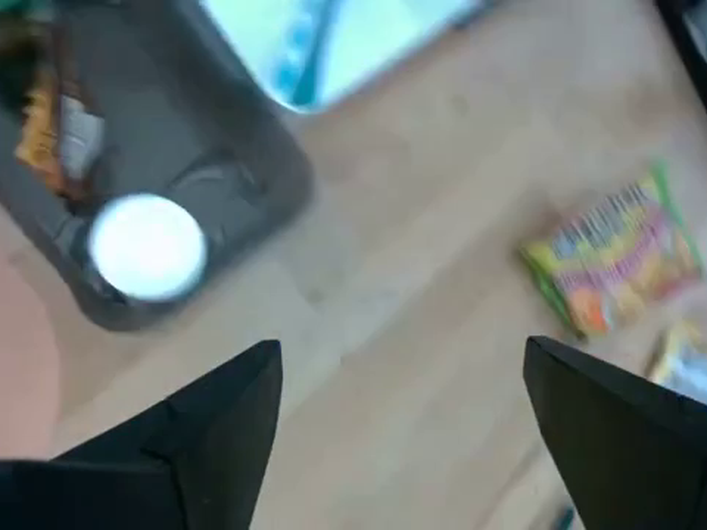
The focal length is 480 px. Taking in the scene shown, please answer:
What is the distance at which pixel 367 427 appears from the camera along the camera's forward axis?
0.36 m

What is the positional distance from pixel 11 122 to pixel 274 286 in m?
0.18

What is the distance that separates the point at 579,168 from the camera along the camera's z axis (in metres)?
0.47

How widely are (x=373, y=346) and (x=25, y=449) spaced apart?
22.8 centimetres

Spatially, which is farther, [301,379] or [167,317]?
[301,379]

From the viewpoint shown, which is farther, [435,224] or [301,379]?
[435,224]

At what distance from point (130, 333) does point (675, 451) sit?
29.7 cm

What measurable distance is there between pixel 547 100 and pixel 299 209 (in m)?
0.28

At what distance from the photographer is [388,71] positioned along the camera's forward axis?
0.39 m

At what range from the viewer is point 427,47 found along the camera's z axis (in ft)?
1.33

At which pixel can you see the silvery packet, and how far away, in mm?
(700, 368), 483 mm

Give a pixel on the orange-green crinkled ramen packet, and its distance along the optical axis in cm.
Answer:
[613,265], 41.5 cm

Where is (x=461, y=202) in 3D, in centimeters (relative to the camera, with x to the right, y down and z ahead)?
(9.2, -5.3, 40.8)

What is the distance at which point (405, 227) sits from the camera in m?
0.38

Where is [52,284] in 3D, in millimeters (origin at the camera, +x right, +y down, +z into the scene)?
(-178, 12, 281)

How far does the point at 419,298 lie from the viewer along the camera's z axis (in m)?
0.39

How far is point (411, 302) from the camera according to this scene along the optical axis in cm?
38.2

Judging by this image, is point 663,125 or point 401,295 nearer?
point 401,295

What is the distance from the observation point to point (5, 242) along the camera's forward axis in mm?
272
